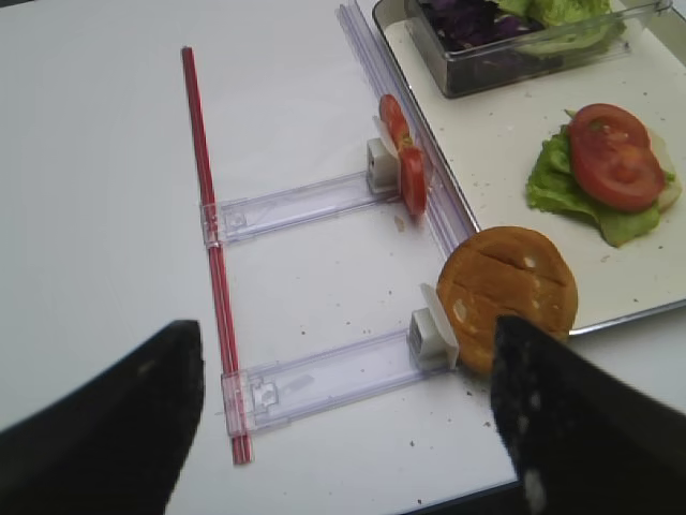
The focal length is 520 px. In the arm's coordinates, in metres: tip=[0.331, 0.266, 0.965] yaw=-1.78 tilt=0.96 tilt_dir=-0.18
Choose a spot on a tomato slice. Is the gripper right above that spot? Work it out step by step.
Tomato slice: at (615, 166)
Going straight down, the gripper lands at: (361, 488)
Offset right in the picture: about 0.180 m
Offset up in the picture: about 0.191 m
Picture right, in the arm's axes = (cos(yaw), sin(yaw)) = (cos(-1.78), sin(-1.78)) = (-0.208, -0.978)
Picture up, in the arm's axes = (-sin(yaw), cos(yaw)) = (0.978, -0.208)
Move = offset right * picture right + offset up * picture up = 0.180 * (-0.208, -0.978) + 0.191 * (0.978, -0.208) = (0.149, -0.216) m
Goal = tip + move = (0.331, 0.266) + (0.149, -0.216) = (0.480, 0.050) m
Distance to move = sqrt(0.149^2 + (-0.216)^2) = 0.262 m
Lined up (within 0.02 m)? 0.262 >= 0.02, so no
